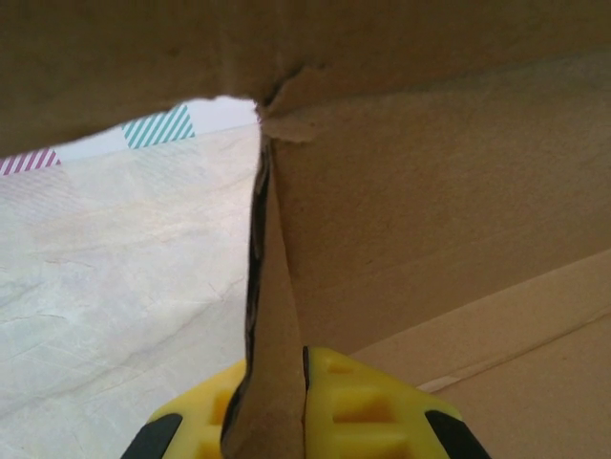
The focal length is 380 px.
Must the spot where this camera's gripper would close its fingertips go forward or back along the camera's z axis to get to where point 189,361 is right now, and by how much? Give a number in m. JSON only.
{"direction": "forward", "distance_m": 0.147}

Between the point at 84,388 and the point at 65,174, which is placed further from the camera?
the point at 65,174

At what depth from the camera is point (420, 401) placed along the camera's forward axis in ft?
0.213

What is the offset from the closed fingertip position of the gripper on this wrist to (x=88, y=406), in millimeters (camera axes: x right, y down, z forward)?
(-127, 70, 129)

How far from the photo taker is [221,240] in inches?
13.13

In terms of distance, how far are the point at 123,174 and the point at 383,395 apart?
0.451 meters

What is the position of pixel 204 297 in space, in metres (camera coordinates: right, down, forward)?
(-0.072, 0.050, 0.282)

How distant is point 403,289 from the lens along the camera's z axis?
0.101 metres

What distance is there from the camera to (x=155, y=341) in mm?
254

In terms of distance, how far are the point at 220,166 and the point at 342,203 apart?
38.9 cm

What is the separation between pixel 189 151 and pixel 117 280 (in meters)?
0.223

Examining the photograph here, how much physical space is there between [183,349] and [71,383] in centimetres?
7.2

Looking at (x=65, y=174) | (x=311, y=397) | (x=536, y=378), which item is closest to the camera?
(x=311, y=397)

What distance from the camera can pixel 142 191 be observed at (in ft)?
1.346

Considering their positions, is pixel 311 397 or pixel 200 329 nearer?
pixel 311 397

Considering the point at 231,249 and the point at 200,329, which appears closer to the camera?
the point at 200,329

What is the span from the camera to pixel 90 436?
0.682 ft

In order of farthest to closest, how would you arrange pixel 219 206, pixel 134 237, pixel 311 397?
pixel 219 206
pixel 134 237
pixel 311 397

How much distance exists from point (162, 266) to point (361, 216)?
27.4 centimetres

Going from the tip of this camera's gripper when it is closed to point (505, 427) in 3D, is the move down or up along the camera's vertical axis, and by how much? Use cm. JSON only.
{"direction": "down", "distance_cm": 6.7}

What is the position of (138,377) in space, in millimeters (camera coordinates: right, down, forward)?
(-102, 92, 234)

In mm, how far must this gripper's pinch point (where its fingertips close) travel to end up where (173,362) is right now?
176

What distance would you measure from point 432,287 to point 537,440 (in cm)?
15.1

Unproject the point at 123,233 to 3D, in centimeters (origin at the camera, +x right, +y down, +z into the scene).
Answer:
(-16.8, 0.3, 35.4)

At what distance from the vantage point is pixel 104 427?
0.693 ft

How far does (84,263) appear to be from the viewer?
1.066 feet

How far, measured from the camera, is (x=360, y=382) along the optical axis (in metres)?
0.072
